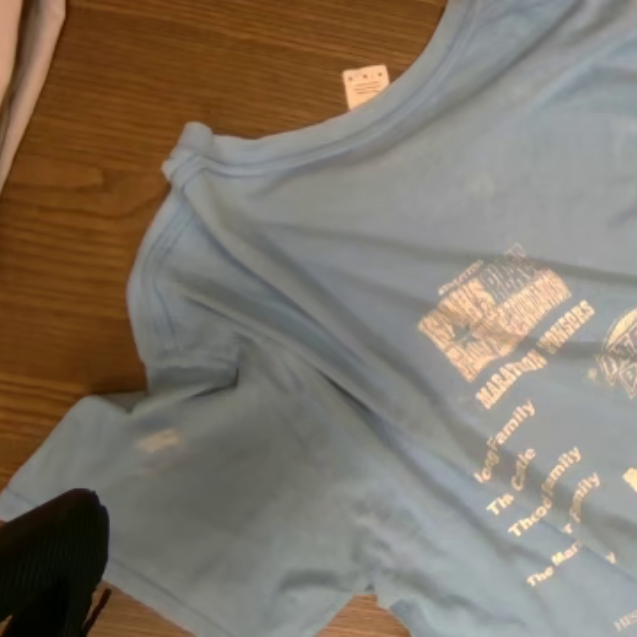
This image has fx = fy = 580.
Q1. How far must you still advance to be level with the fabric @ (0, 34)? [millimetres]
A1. Approx. 242 mm.

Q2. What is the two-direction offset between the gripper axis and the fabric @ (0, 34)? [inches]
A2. The in-plane displacement from the gripper axis to the fabric @ (0, 34) amounts to 7.4 in to the left and 3.0 in up.

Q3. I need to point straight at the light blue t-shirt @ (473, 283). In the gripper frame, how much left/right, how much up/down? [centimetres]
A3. It's 5.4 cm to the right and 6.0 cm down in the gripper's frame.

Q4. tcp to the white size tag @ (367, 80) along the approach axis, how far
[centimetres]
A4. Roughly 29.1 cm ahead of the tips.

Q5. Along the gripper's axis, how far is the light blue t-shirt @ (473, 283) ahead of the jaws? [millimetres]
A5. Estimated 248 mm.

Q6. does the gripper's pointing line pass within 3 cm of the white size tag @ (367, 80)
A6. nope

